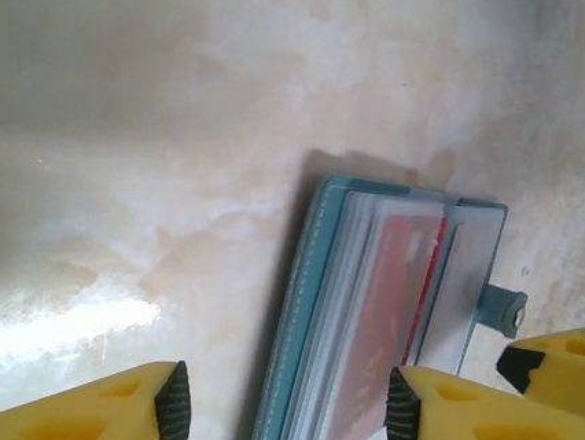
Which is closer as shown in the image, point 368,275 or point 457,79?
point 368,275

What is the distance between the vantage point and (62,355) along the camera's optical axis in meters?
0.12

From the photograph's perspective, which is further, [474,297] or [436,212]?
[474,297]

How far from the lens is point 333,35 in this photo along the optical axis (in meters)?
0.15

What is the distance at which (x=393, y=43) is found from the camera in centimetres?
17.1

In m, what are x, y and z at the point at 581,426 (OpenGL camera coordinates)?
(0.037, -0.026, -0.070)

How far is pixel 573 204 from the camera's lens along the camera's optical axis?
381mm

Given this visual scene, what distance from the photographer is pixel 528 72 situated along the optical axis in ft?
0.85

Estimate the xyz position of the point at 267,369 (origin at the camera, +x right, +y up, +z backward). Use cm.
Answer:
(-0.8, -4.5, -16.6)

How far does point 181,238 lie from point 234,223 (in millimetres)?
16

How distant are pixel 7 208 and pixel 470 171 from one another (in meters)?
0.19

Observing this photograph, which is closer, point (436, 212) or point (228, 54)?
point (228, 54)

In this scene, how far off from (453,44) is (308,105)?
0.08m

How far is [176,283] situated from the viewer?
0.14 m

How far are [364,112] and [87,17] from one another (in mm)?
95

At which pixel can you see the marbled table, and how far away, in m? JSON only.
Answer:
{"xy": [129, 134], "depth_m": 0.113}

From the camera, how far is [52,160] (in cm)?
10.2

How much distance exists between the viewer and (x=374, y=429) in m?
0.21
